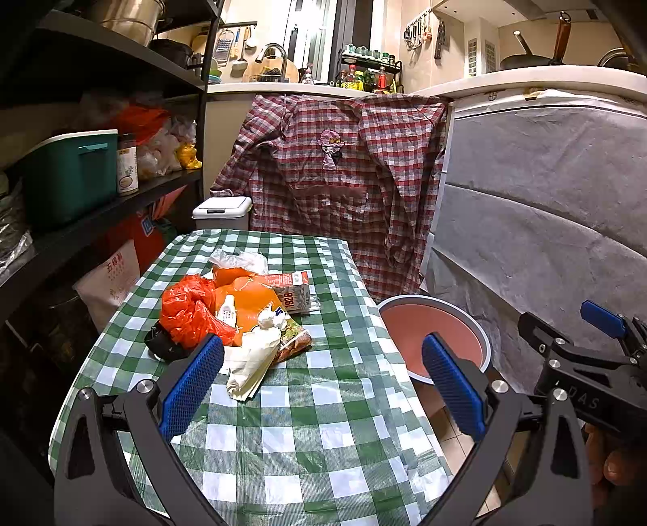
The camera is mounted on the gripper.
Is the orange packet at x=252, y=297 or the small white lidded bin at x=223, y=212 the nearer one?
Pretty sure it's the orange packet.
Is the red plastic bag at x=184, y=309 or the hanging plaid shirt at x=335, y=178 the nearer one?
Pretty sure it's the red plastic bag.
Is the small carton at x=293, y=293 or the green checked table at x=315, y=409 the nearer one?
Pretty sure it's the green checked table.
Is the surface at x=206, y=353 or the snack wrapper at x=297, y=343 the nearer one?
Pretty sure it's the surface at x=206, y=353.
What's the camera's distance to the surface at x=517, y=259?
I'd estimate 36.9cm.
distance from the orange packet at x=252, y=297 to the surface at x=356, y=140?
67.8cm
